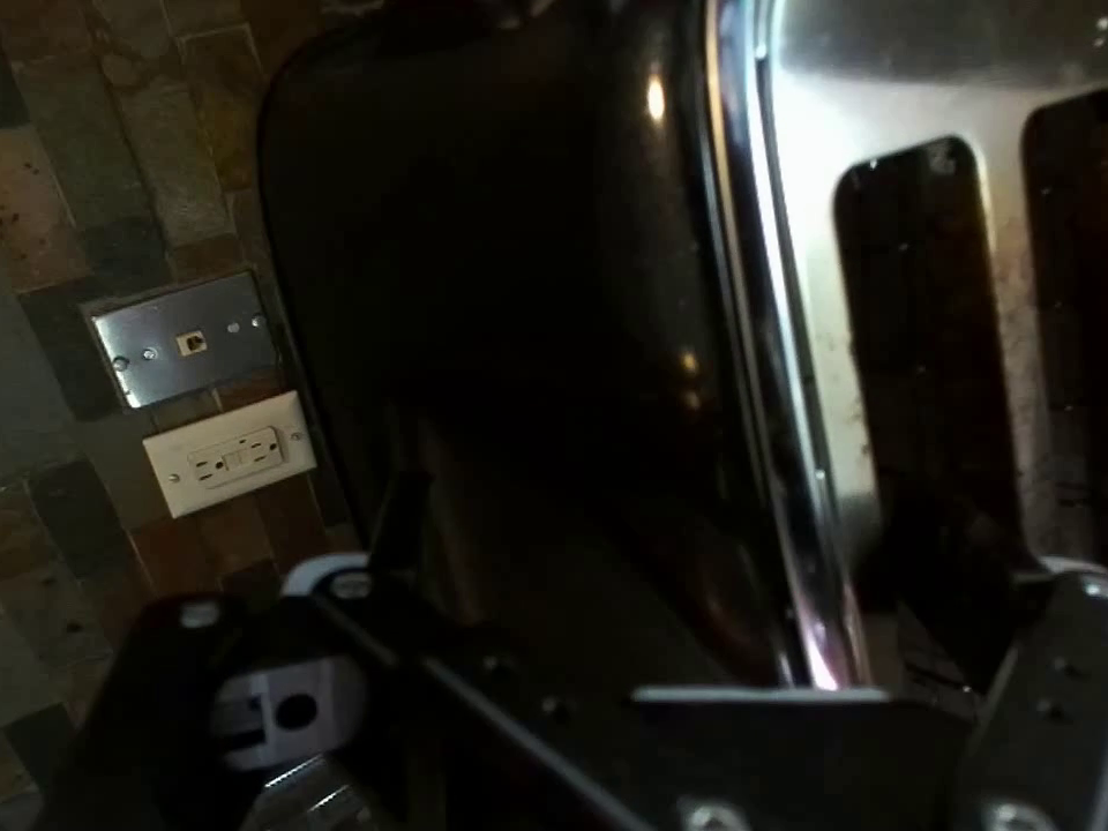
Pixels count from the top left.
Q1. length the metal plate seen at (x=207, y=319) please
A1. 0.112 meters

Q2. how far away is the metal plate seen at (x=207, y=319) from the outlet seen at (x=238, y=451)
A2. 0.112 meters

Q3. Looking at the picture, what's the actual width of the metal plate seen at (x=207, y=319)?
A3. 0.074 meters

